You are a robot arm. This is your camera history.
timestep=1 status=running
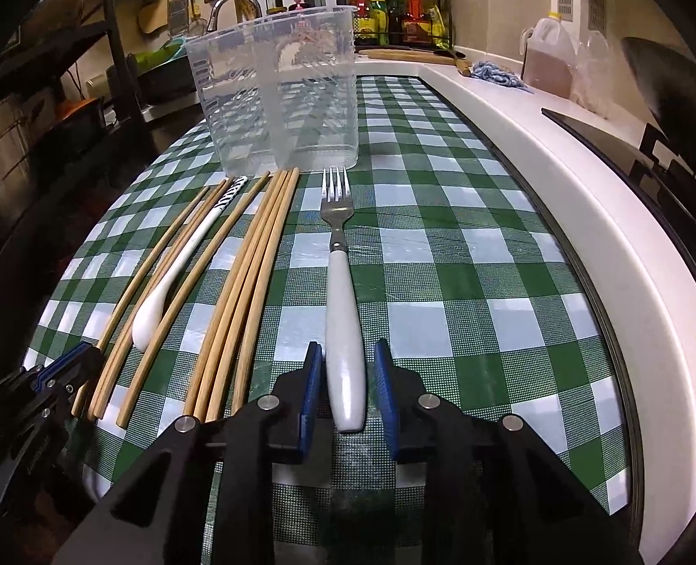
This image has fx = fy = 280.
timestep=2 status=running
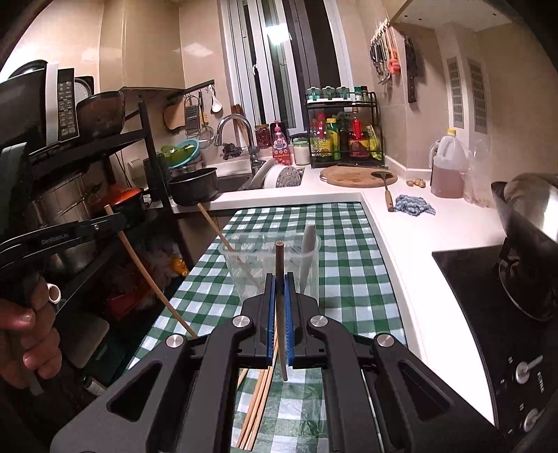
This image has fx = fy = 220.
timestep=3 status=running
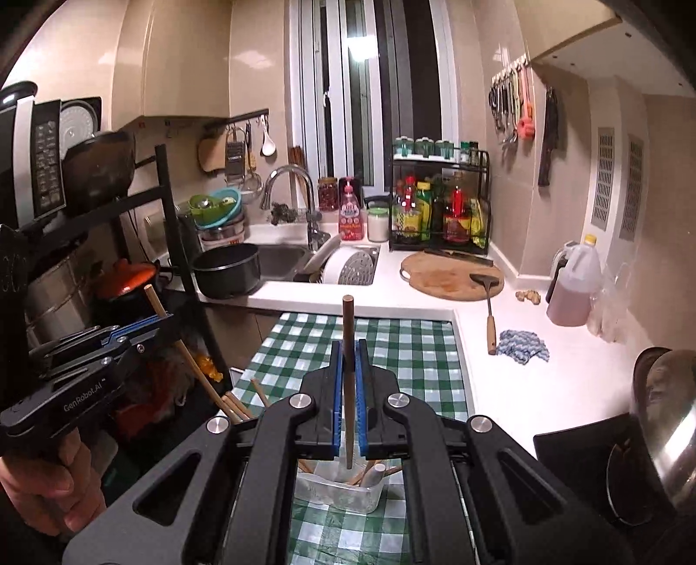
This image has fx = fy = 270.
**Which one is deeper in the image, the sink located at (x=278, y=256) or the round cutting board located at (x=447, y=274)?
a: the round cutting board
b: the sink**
b

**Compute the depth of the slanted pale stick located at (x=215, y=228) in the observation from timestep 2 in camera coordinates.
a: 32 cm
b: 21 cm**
a

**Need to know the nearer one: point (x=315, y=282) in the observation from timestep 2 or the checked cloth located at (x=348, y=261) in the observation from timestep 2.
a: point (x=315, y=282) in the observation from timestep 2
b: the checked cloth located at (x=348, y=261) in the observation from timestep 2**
a

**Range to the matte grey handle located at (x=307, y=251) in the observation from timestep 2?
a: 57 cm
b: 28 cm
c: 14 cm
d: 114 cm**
b

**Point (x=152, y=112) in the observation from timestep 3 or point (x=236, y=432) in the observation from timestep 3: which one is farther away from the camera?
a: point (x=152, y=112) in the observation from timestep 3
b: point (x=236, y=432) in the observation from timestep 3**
a

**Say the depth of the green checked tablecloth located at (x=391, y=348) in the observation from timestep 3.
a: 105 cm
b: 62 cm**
b

